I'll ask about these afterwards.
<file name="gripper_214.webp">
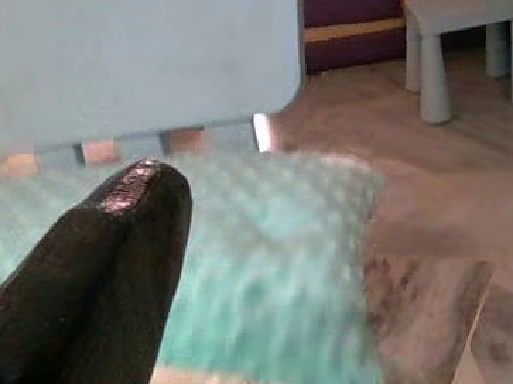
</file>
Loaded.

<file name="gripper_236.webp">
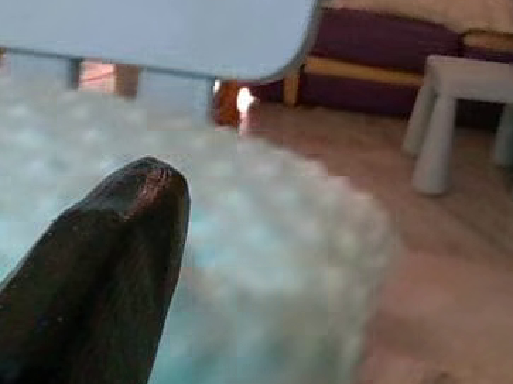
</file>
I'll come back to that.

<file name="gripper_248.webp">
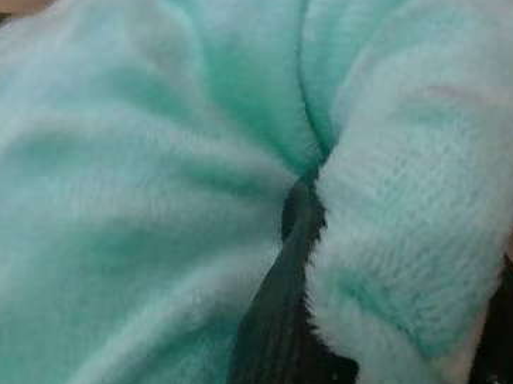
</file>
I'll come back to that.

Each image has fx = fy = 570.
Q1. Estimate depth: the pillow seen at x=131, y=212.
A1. 8.7 centimetres

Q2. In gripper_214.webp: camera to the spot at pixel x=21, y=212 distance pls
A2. 46.5 centimetres

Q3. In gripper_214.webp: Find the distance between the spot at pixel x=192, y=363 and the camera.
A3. 32.6 centimetres

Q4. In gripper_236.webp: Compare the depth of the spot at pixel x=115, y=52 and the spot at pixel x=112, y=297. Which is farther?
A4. The spot at pixel x=115, y=52

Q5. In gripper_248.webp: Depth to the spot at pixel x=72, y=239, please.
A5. 8.6 centimetres

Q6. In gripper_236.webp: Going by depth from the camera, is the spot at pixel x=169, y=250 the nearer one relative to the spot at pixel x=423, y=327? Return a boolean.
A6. True

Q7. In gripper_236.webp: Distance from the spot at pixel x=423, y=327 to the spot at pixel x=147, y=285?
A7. 89.1 centimetres

